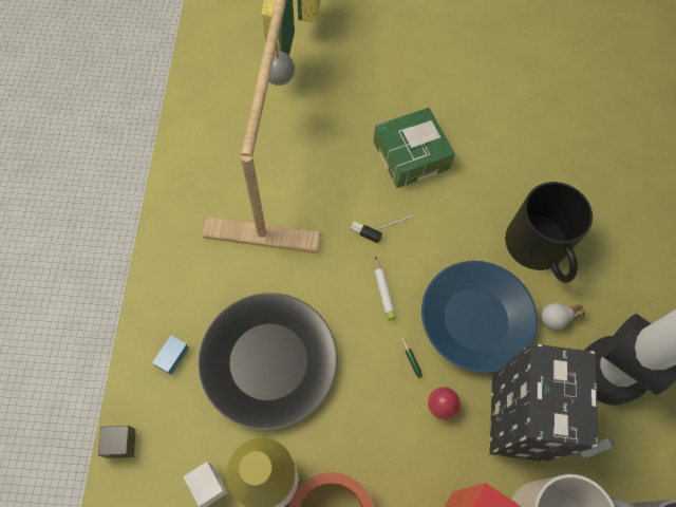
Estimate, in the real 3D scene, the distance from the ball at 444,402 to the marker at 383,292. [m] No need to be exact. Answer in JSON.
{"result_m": 0.17}
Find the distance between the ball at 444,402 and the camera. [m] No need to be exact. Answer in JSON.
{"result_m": 0.77}
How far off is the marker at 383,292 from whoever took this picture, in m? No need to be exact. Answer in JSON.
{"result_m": 0.85}
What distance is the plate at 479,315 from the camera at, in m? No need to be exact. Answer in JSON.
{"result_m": 0.85}
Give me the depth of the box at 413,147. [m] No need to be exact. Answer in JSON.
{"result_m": 0.91}
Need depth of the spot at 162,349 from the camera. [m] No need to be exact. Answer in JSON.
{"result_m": 0.81}
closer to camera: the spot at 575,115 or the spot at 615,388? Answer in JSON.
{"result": "spot at 615,388"}
